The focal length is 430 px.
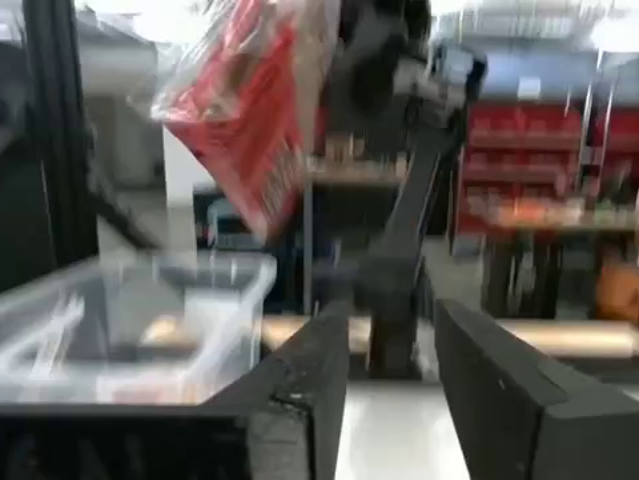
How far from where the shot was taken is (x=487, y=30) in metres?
3.779

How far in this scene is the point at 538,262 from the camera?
2.509m

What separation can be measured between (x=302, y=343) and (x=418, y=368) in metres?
0.449

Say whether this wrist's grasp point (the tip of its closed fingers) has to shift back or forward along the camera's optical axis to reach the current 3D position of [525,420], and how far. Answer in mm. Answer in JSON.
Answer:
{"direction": "back", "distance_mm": 48}

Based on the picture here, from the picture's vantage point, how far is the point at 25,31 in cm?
43.1

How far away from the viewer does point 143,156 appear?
4.431 m

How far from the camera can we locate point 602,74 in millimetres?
3667

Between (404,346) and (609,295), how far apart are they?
102.38 inches

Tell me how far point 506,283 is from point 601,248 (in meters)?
0.702

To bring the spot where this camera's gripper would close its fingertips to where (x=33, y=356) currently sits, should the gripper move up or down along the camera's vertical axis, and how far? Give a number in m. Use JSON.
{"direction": "down", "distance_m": 0.072}

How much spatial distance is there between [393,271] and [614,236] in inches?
112.85

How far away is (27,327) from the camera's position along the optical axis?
34.5 cm

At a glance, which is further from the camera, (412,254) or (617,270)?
(617,270)

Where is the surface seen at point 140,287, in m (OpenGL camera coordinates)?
(-0.187, -0.050, -0.463)

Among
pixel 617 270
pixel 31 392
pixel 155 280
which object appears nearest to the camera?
pixel 31 392

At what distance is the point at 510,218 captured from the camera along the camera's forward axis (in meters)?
2.664

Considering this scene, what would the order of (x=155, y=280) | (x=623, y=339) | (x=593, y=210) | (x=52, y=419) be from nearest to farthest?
(x=52, y=419), (x=155, y=280), (x=623, y=339), (x=593, y=210)

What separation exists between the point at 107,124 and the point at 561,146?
430.2 cm

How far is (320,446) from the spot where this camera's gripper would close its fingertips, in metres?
0.048

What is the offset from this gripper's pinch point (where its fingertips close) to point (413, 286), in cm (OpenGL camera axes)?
(8.6, -3.2, -36.0)

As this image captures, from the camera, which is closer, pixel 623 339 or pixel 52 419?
pixel 52 419

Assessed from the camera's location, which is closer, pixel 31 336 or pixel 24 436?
pixel 24 436

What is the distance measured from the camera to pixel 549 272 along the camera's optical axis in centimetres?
251.1

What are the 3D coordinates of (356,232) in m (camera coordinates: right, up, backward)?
(0.258, 0.050, -2.948)

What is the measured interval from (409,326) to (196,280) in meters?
0.241

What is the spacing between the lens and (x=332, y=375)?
73 millimetres

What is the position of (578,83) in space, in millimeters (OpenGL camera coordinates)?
(2342, 1414, -3704)
